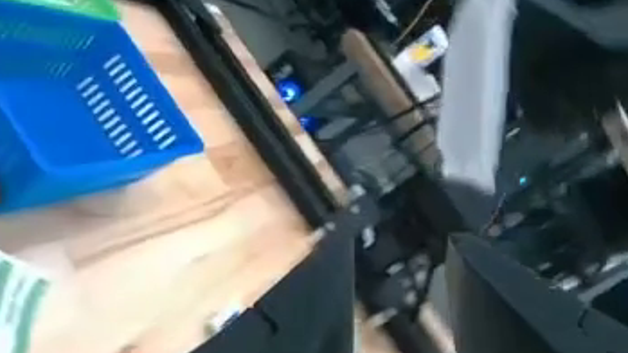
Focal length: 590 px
How much do the fingers need to go left or right to get in line with the blue bin located at <56, 99>?
8.3 in left.

How much farther forward along the gripper's pointing direction is the blue bin located at <56, 99> than the fingertips?
Approximately 11.3 in.

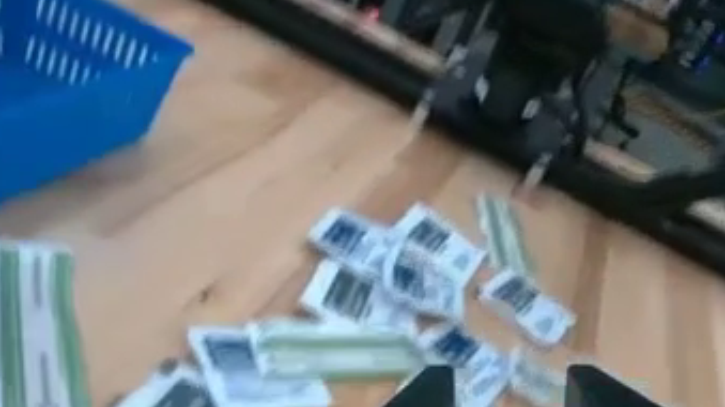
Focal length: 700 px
How much do the fingers need to go left or right to get in line with the narrow green-striped strip located at <65, 296>?
6.5 in left.

How much farther forward along the gripper's pointing direction is the narrow green-striped strip located at <65, 296> than the fingertips?
Approximately 6.2 in.

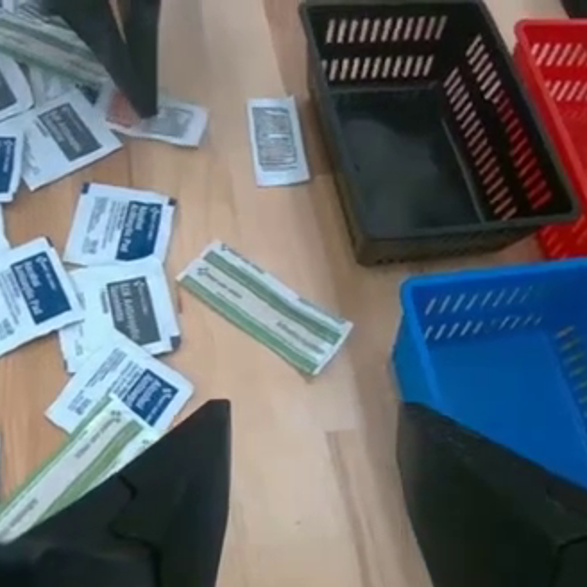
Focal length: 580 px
How much do the fingers need to go left or right to get in line with the blue bin located at <532, 355>?
5.2 in right.

How much farther forward along the gripper's pointing direction is the blue bin located at <532, 355> than the fingertips?
Approximately 7.2 in.

